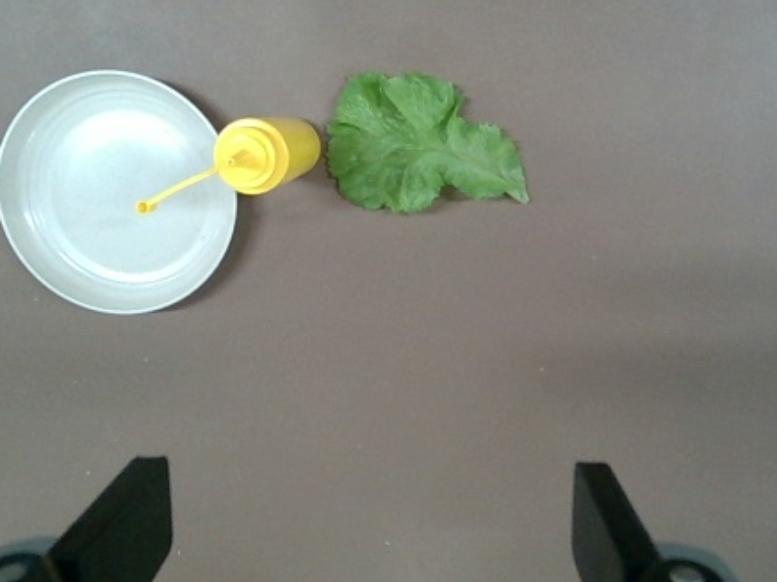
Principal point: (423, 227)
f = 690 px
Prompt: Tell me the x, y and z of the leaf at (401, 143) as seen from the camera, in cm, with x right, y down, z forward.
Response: (-1.7, -6.7, 55.6)

